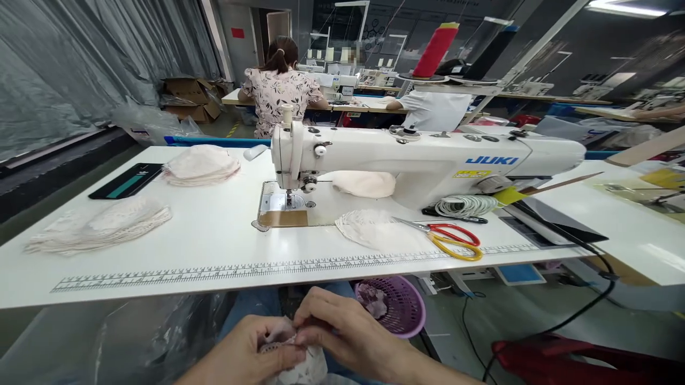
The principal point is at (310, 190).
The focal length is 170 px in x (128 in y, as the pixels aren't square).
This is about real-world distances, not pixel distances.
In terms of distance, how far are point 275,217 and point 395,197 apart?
0.303 meters

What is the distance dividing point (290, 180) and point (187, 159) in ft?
0.959

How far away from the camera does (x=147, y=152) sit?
0.512m

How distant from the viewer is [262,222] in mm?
340

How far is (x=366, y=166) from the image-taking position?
27.8cm

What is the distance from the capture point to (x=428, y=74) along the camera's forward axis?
40.0cm

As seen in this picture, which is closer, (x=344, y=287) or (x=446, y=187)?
(x=446, y=187)

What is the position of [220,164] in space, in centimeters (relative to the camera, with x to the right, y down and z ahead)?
(-22.0, -8.4, 41.0)

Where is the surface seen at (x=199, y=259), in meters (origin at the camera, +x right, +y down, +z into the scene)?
(-0.181, 0.150, 0.272)

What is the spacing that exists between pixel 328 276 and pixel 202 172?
39.4 centimetres

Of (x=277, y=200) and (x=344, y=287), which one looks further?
(x=344, y=287)

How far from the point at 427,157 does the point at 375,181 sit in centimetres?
18.5

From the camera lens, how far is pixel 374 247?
1.026 feet

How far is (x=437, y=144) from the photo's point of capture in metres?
0.255

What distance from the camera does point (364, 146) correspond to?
243 mm

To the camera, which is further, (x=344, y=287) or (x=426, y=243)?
(x=344, y=287)

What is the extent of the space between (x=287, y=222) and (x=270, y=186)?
0.145 metres

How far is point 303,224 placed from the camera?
1.132 ft

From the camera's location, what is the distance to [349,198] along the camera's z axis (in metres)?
0.418

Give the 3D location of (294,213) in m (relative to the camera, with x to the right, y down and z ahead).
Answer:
(-0.035, 0.068, 0.366)

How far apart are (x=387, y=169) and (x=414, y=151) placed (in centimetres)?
5.5
